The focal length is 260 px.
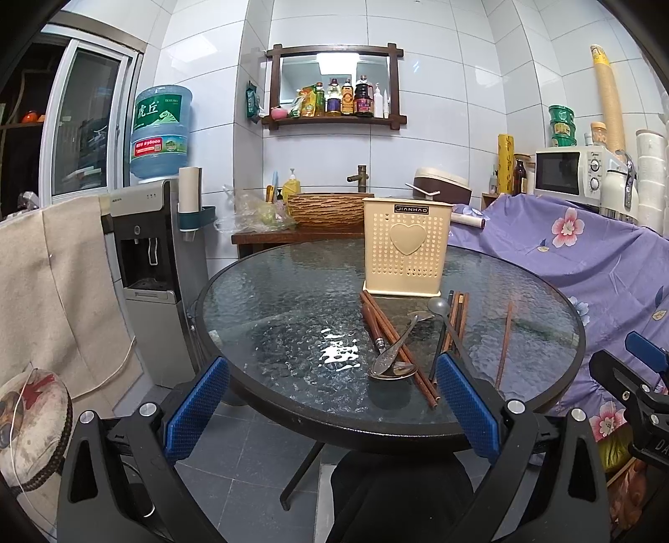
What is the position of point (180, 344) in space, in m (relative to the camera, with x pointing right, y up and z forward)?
(-0.642, -0.267, 0.909)

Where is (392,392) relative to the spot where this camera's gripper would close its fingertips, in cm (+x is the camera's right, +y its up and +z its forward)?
(5.5, -6.9, 8.7)

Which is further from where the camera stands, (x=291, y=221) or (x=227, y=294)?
(x=291, y=221)

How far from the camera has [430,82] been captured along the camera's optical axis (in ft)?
3.559

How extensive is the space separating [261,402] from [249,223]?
36.02 inches

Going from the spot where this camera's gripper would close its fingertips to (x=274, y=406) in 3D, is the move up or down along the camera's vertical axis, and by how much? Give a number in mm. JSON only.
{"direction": "down", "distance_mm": 75}

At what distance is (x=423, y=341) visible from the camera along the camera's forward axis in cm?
29.2

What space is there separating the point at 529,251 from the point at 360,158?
96.9 cm

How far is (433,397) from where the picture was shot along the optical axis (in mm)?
202

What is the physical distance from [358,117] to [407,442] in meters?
1.354

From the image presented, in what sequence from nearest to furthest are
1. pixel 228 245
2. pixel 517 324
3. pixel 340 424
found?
pixel 340 424 < pixel 517 324 < pixel 228 245

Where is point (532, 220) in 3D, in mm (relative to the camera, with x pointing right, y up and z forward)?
(851, 261, 839)

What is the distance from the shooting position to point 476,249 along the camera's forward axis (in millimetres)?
880

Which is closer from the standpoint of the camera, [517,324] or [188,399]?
[188,399]

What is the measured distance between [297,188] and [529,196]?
3.877 ft

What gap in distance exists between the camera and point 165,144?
713 millimetres

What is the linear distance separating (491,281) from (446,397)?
1.624ft

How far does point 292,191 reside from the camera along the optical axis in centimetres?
128.1

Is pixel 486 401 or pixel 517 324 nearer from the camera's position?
pixel 486 401

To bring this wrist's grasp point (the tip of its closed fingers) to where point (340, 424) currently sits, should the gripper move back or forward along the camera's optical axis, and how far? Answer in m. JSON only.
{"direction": "forward", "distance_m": 0.050}

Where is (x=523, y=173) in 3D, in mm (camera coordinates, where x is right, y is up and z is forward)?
(951, 543, 945)

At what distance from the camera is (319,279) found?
503 millimetres

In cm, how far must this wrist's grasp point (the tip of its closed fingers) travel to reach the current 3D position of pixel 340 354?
15.4

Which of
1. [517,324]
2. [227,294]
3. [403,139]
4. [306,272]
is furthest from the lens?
[403,139]

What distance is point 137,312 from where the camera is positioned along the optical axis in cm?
86.2

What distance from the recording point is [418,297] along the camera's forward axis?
41.6 cm

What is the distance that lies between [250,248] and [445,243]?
2.866 ft
